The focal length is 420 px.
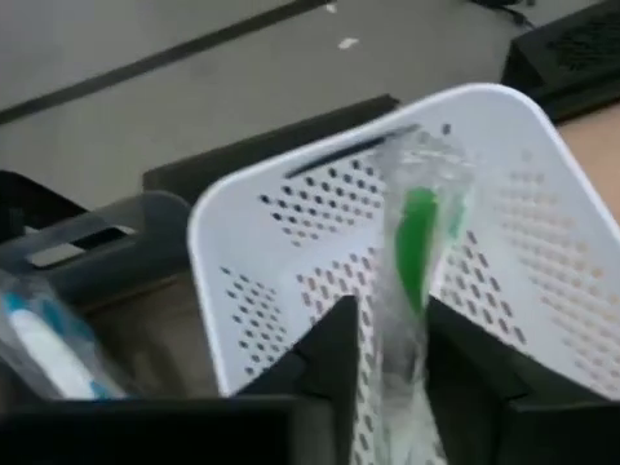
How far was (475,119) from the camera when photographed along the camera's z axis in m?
0.170

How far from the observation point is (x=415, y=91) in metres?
1.252

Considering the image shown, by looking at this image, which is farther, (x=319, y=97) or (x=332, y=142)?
(x=319, y=97)

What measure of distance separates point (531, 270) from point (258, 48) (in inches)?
57.01

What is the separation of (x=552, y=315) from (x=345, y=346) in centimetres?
15.9

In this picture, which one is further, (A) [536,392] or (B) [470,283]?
(B) [470,283]

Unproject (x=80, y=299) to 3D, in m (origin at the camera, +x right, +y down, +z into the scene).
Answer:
(-0.130, 0.038, 0.248)

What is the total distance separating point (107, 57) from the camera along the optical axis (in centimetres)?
161.8

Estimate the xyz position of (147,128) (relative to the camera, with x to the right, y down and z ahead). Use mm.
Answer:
(-537, -346, 1441)

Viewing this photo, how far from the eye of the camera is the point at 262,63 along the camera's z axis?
142.7cm

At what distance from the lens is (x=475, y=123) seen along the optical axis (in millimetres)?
173

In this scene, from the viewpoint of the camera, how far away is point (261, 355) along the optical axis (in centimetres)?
18.1

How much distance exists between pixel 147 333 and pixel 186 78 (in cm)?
140.4

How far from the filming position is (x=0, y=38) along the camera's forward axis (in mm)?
1792

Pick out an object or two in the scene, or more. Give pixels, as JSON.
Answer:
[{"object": "wrapped green toothbrush", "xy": [416, 246]}]

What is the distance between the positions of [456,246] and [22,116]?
182.5 cm

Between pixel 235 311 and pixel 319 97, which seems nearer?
pixel 235 311

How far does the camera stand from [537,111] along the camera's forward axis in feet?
0.503
